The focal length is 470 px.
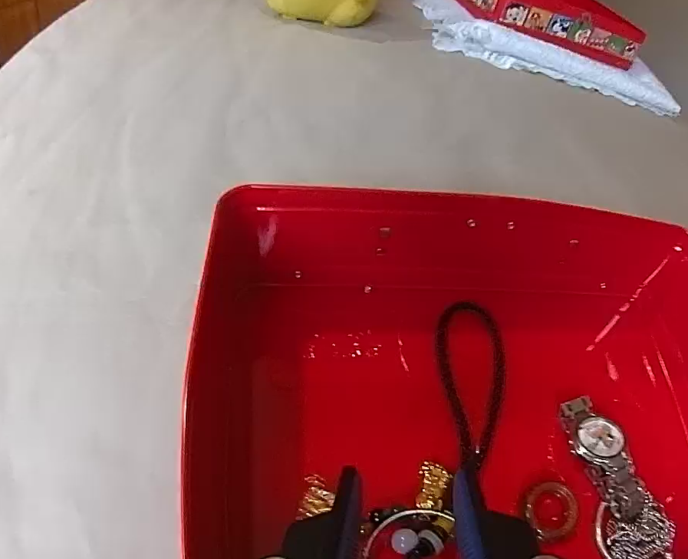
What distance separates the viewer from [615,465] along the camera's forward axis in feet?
0.573

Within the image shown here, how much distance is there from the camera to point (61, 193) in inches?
11.01

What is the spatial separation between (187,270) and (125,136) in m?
0.156

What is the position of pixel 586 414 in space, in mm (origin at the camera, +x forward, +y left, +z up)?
(198, -116, -63)

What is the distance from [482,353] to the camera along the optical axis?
0.227 metres

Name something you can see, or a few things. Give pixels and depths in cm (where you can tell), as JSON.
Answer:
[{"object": "gold necklace", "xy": [435, 485]}, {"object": "watch", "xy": [596, 438], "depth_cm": 18.5}, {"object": "red tin", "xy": [538, 9], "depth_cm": 47.1}, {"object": "silver chain", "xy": [634, 538]}, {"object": "red tray", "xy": [209, 373], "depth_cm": 15.7}, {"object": "amber ring", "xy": [550, 511]}]

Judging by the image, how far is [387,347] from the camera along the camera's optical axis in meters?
0.225

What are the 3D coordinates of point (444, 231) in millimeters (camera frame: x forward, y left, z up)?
(219, -47, 23)

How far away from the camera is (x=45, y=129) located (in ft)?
1.084

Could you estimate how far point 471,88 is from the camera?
16.47 inches

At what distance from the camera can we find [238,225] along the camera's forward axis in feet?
0.651

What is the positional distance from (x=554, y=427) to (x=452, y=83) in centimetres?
34.0

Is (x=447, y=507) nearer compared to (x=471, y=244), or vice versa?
(x=447, y=507)

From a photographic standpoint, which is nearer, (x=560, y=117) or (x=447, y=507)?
(x=447, y=507)

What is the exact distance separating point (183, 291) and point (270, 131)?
0.151 metres

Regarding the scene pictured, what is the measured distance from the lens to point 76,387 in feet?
0.644

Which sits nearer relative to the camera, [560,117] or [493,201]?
[493,201]

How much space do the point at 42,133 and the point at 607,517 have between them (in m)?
0.472
